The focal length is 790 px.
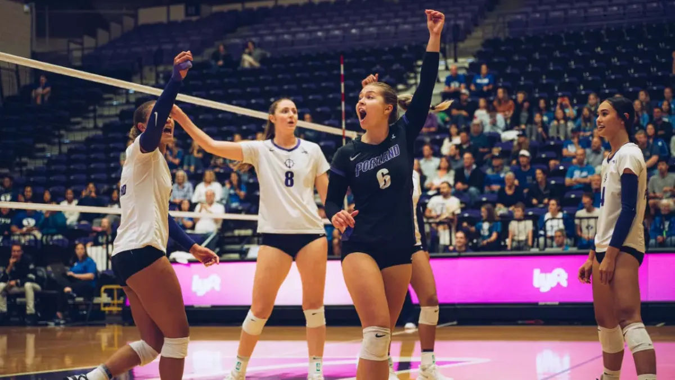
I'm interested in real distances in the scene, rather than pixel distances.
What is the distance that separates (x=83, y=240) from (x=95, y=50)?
9480 mm

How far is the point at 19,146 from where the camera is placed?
43.6 ft

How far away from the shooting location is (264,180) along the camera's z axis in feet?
18.2

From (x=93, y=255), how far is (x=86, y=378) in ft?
29.9

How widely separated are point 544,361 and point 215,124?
10697 mm

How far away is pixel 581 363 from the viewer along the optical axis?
6219mm

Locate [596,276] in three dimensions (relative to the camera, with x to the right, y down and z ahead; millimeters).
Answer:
(1474, 493, 4484)

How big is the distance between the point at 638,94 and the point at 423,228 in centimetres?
860

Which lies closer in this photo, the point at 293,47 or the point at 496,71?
the point at 496,71

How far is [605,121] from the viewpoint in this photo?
451 centimetres

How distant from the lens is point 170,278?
13.3 ft

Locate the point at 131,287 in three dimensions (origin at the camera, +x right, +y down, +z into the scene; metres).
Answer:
(-1.07, 0.51, 4.10)

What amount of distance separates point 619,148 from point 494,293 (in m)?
5.54

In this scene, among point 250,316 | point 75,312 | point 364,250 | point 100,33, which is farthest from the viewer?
point 100,33

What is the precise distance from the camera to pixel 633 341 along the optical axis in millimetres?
4203

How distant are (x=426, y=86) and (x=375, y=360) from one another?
137cm

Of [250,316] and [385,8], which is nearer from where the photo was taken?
[250,316]

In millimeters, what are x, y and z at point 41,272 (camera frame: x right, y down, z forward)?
(-4447, 1244, 11859)

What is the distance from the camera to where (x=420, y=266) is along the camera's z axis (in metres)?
5.73

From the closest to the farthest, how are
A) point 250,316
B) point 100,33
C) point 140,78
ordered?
point 250,316
point 140,78
point 100,33

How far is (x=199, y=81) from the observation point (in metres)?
17.9

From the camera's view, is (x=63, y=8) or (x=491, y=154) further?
(x=63, y=8)

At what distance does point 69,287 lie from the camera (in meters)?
11.7
